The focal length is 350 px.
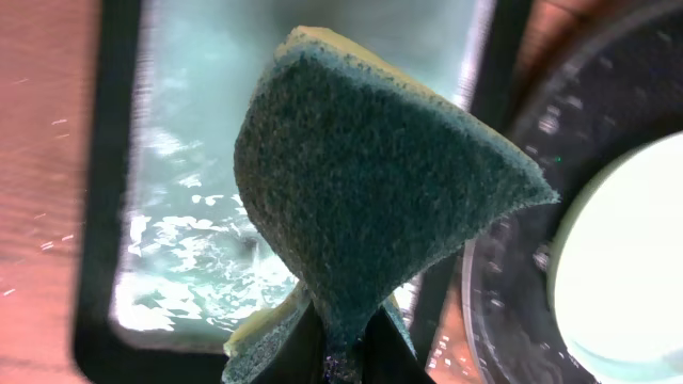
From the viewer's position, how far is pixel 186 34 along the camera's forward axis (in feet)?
0.561

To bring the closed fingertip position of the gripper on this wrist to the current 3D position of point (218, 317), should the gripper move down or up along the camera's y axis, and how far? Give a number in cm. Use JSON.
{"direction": "down", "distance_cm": 4.3}

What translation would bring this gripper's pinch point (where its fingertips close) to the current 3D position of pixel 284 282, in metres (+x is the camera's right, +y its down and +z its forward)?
(-0.036, 0.022, 0.119)

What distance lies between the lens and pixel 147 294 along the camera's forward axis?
0.200 meters

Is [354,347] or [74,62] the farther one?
[74,62]

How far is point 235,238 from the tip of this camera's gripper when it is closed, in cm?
12.3

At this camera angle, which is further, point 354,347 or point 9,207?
point 9,207

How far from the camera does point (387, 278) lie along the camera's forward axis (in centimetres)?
7.6

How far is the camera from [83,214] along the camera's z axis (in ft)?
0.621

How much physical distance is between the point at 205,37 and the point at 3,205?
0.459 feet

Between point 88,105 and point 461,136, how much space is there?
0.632 feet

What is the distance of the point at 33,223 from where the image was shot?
18.7 centimetres

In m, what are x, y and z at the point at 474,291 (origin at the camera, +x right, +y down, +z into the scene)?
(0.088, 0.068, 0.234)

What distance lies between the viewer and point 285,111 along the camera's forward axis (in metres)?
0.070

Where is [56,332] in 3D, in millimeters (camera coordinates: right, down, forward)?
(-171, 83, 203)

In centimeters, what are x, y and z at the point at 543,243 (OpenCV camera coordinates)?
(13.6, 3.5, 23.5)

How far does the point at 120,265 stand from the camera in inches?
7.62

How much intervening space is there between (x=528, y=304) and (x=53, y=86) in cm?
31.7

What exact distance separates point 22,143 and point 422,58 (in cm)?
21.5

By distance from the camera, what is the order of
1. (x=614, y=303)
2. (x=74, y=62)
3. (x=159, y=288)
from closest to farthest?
(x=74, y=62)
(x=159, y=288)
(x=614, y=303)

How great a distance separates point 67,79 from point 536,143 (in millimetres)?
265

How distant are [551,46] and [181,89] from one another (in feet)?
0.703

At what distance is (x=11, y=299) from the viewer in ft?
0.639

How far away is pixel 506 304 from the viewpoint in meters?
0.242

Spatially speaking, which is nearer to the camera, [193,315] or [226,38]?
[226,38]

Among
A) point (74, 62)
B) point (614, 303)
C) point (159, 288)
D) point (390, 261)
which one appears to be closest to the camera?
point (390, 261)

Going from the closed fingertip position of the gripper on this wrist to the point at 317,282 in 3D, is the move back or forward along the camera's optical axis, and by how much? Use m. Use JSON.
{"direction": "back", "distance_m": 0.019}
